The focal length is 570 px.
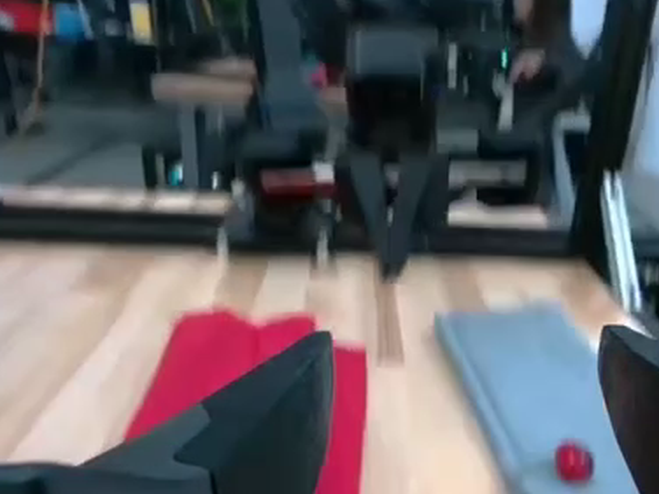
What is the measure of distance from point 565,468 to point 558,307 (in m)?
0.229

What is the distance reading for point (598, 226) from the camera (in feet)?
2.002

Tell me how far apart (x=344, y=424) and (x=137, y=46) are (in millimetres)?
4026

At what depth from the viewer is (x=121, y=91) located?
13.530 feet

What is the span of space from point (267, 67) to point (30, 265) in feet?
1.002

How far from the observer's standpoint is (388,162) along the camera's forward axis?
0.355m

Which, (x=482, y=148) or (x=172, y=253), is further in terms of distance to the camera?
(x=172, y=253)

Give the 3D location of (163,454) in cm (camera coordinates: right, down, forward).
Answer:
(-1.7, 2.2, 6.3)

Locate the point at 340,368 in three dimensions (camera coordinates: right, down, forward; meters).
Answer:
(0.010, 0.093, 0.436)

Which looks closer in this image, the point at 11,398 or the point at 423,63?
the point at 423,63

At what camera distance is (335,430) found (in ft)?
1.219

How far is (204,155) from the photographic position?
6.560ft

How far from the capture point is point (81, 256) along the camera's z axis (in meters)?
0.628

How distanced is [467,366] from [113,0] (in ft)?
13.491

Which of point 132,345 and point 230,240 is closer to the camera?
point 132,345

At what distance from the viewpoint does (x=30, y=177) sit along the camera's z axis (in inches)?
133.89

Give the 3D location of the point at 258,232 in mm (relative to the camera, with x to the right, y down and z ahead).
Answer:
(-76, -17, 651)

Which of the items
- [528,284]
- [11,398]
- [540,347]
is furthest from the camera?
[528,284]

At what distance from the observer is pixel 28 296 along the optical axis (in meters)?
0.544

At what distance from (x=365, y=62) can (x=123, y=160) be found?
3.735 m

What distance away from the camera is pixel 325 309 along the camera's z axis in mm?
535

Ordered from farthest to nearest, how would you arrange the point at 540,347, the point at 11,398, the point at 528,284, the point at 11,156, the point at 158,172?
1. the point at 11,156
2. the point at 158,172
3. the point at 528,284
4. the point at 540,347
5. the point at 11,398

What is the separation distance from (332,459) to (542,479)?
0.127 metres
